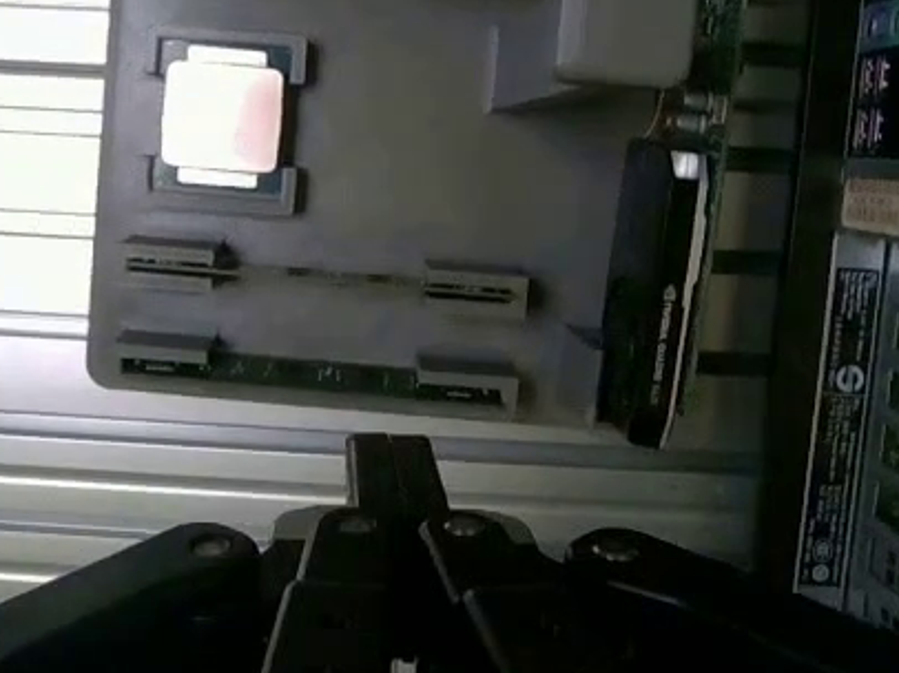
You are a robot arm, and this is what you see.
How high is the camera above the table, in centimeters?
33.3
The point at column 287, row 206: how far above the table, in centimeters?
1.9
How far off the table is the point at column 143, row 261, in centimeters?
3.4
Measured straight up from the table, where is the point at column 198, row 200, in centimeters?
1.9
